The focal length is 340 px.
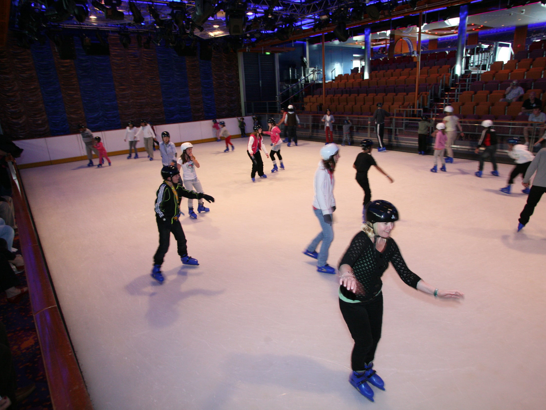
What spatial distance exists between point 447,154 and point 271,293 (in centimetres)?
785

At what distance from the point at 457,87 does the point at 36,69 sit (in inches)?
653

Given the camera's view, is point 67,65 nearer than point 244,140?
Yes

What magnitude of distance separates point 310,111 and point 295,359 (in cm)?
1493

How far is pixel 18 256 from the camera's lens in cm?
388

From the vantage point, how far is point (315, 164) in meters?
9.81

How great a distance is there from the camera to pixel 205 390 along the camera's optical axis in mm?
2409

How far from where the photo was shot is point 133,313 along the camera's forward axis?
3.41 metres

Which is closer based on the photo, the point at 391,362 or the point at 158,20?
the point at 391,362

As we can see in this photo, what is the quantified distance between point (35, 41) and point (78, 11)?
5.86m

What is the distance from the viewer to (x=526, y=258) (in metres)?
3.94

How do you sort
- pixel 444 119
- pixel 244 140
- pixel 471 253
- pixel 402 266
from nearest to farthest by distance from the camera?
pixel 402 266 → pixel 471 253 → pixel 444 119 → pixel 244 140

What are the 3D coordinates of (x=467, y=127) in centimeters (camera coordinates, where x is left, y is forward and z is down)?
(-575, 980, -228)

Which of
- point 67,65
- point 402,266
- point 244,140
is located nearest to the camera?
point 402,266

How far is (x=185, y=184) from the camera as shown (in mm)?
5930

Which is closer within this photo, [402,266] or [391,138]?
[402,266]

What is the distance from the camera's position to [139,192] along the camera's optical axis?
26.2 ft

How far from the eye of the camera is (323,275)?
12.6 ft

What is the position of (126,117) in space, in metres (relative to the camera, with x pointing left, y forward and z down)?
(6.52, 15.39, -3.89)

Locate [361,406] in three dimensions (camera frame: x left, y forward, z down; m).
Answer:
(-0.58, 2.19, 1.32)

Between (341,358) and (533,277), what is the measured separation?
2484 mm

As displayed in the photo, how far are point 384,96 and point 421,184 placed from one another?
7.50m

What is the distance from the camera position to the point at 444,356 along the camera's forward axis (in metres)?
2.55
